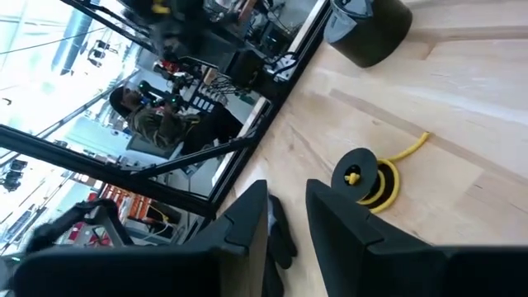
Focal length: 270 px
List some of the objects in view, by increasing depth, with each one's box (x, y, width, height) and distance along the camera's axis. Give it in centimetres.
1. yellow rope: [345, 132, 85, 82]; 29.8 cm
2. black round disc: [331, 148, 47, 53]; 30.0 cm
3. black glove: [262, 195, 36, 102]; 36.5 cm

